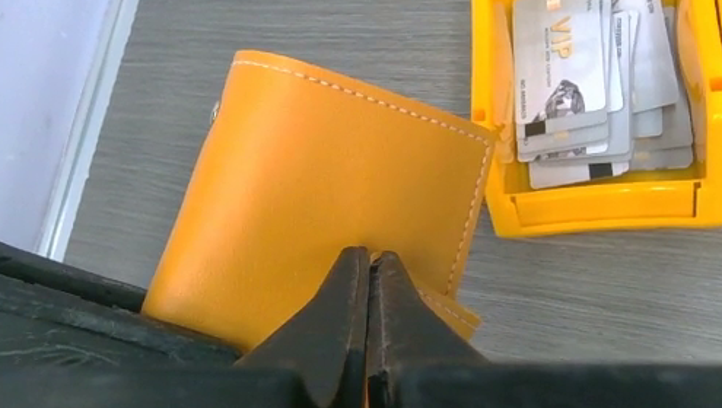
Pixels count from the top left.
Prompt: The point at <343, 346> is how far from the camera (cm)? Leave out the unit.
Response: 8.8

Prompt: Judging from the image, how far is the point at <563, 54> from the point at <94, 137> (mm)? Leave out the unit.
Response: 410

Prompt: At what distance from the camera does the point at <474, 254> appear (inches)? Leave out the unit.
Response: 15.4

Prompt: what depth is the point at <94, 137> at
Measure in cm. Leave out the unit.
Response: 56.6

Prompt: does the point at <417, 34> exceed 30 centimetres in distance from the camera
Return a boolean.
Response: true

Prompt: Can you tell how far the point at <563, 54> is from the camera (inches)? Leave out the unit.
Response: 14.3

